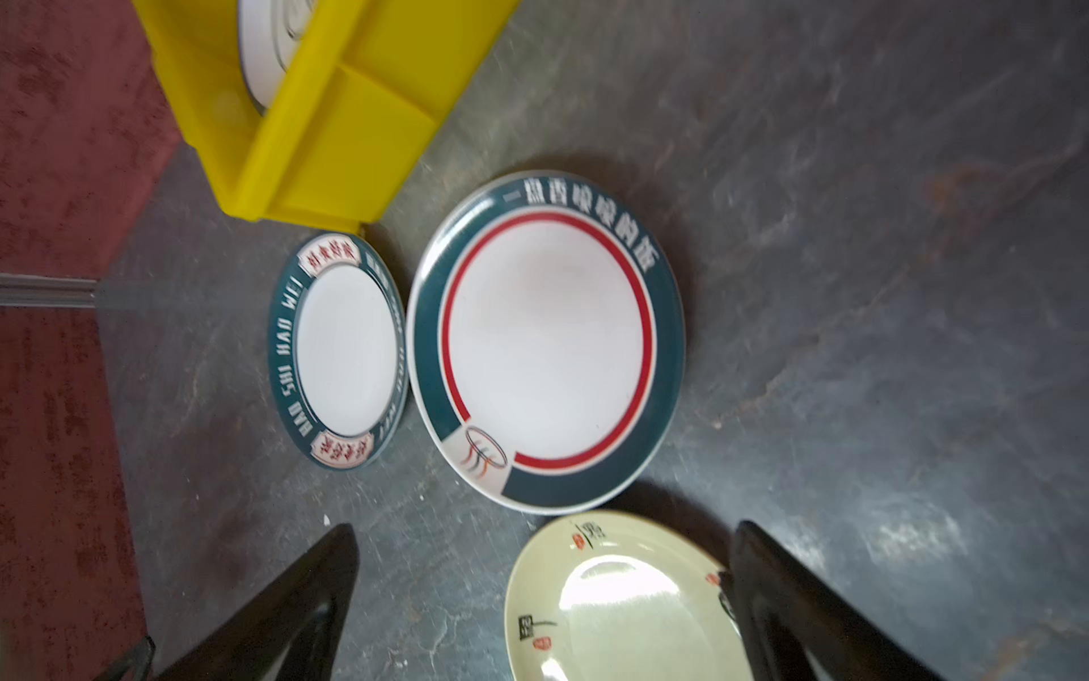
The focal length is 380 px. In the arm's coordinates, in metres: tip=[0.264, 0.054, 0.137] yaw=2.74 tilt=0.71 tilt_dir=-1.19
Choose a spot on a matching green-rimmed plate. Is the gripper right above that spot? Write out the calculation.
Matching green-rimmed plate: pixel (338, 362)
Where the gripper would land: (647, 443)
Gap right in the picture: about -0.261 m
Gap up in the picture: about 0.029 m
Picture right, in the arm's axes = (cos(yaw), sin(yaw)) = (cos(2.74), sin(2.74)) = (-0.920, 0.391)
Picture up, in the arm's axes = (-sin(yaw), cos(yaw)) = (-0.391, -0.920)
Move = gap right * picture right + gap up * picture up = -0.261 * (-0.920, 0.391) + 0.029 * (-0.391, -0.920) = (0.229, -0.129) m
Goal = tip + move = (0.264, 0.054) + (0.229, -0.129) = (0.493, -0.075) m
Length of the move = sqrt(0.229^2 + (-0.129)^2) = 0.263 m
Lined up (within 0.02 m)? 0.263 >= 0.02, so no
